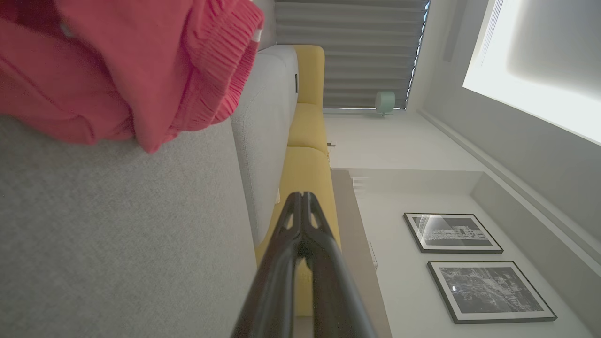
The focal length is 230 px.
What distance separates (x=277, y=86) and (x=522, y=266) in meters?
1.987

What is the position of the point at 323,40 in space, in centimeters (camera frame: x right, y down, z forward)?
(33.4, -203.5, 332.1)

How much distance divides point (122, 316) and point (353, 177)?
2.146m

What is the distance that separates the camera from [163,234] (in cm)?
19.6

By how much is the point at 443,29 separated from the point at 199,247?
13.754 ft

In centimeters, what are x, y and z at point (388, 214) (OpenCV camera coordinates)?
(78.3, 31.4, 203.3)

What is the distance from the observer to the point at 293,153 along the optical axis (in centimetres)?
171.7

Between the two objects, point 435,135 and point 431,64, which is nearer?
point 435,135

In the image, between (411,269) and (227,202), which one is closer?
(227,202)

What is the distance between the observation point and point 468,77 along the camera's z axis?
8.750ft

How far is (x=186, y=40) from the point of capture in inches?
4.01

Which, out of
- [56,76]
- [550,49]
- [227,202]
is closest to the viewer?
[56,76]

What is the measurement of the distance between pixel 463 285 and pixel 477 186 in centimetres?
121.2

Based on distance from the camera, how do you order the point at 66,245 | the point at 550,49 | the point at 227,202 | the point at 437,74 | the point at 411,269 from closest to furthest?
the point at 66,245, the point at 227,202, the point at 411,269, the point at 550,49, the point at 437,74

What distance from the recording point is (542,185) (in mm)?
1794

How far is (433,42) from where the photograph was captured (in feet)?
10.605

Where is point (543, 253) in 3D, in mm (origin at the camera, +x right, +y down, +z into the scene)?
(1667, 514, 1482)

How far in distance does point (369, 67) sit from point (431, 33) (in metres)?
0.942

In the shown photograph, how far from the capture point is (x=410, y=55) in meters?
3.390

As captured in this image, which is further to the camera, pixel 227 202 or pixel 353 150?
pixel 353 150

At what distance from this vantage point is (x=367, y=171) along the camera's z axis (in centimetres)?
216.6

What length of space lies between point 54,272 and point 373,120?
11.782ft

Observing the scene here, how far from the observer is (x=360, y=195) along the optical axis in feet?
7.446
